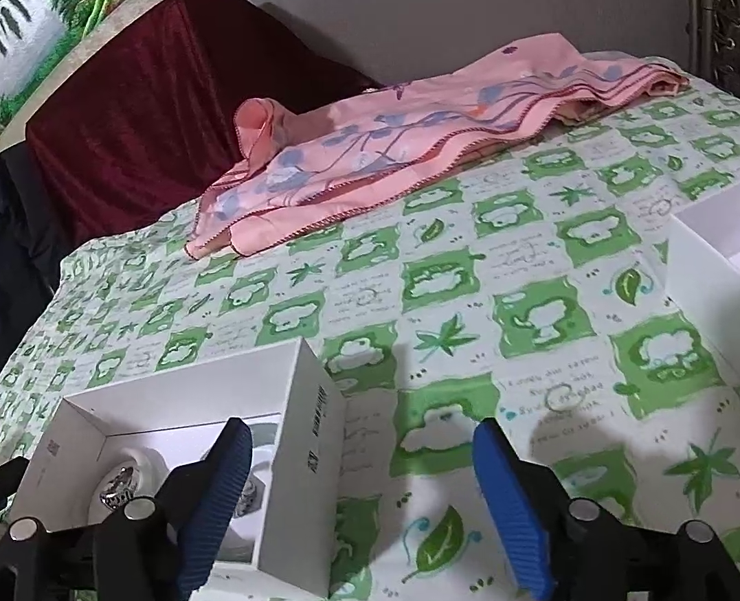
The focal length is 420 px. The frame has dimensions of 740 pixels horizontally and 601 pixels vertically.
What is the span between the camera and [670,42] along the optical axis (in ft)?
1.584

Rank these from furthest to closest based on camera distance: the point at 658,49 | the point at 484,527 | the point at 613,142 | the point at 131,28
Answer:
1. the point at 658,49
2. the point at 131,28
3. the point at 613,142
4. the point at 484,527

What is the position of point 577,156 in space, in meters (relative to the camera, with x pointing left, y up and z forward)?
(-0.157, 0.111, 0.281)

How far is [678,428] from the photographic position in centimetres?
11.8

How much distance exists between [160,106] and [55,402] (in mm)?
401

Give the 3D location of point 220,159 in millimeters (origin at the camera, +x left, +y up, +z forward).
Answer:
(197, 190, 515)

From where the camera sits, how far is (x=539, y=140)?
12.50 inches

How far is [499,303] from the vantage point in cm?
20.2

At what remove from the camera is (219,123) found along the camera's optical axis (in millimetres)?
488

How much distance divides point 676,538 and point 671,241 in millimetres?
131

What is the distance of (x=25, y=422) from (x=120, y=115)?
43.6cm

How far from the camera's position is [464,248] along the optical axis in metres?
0.246

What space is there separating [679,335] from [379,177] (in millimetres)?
253

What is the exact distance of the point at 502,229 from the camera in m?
0.246

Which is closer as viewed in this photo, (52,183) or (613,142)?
(613,142)

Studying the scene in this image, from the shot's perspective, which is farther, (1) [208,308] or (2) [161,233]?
(2) [161,233]

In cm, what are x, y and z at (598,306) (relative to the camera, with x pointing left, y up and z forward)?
(-10.6, -0.2, 17.5)

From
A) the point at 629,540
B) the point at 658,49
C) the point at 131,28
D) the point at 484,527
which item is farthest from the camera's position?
the point at 658,49

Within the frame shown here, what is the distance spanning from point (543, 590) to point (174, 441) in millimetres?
210

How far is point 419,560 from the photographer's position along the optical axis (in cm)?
12.3

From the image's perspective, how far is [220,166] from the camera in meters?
0.520

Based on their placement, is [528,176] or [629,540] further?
[528,176]

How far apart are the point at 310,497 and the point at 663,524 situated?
122mm
